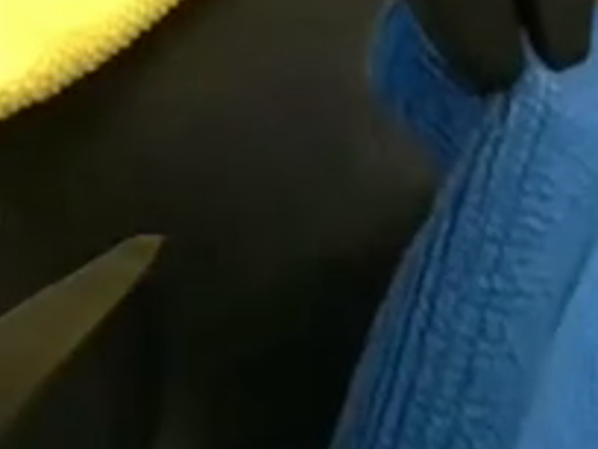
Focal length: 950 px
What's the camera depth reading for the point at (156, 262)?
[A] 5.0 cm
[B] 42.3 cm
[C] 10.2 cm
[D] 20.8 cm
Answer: [C] 10.2 cm
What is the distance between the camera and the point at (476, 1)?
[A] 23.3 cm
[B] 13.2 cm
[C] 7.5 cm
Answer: [C] 7.5 cm
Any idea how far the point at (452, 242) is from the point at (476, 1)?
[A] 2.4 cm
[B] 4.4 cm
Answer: [A] 2.4 cm
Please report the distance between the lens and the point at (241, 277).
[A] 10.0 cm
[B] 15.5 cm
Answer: [B] 15.5 cm
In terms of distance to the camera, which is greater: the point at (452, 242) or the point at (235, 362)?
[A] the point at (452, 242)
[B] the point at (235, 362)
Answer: [B] the point at (235, 362)
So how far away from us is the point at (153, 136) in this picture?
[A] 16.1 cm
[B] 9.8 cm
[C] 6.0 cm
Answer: [A] 16.1 cm
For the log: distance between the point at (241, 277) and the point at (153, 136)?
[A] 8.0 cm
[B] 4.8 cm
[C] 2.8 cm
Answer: [C] 2.8 cm
